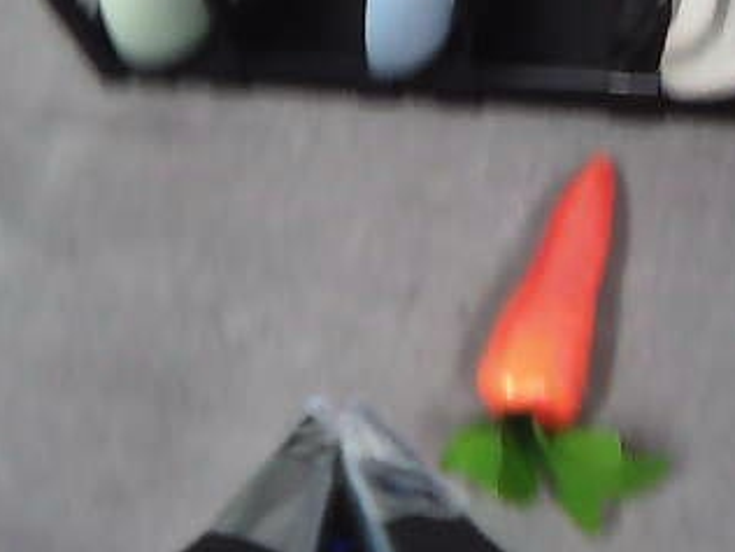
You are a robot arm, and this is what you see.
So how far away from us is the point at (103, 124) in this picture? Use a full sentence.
The z-distance from the camera to the point at (103, 124) is 59.2 centimetres.
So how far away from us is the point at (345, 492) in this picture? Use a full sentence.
The z-distance from the camera to the point at (345, 492) is 11.1 centimetres.
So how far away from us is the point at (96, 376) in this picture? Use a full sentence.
The z-distance from the camera to the point at (96, 376) is 49.9 centimetres.
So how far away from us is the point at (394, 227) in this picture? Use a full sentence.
The z-distance from the camera to the point at (394, 227) is 50.1 centimetres.
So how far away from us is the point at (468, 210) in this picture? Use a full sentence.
The z-distance from the camera to the point at (468, 210) is 49.5 centimetres.
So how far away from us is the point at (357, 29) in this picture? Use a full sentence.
The z-distance from the camera to the point at (357, 29) is 56.3 centimetres.
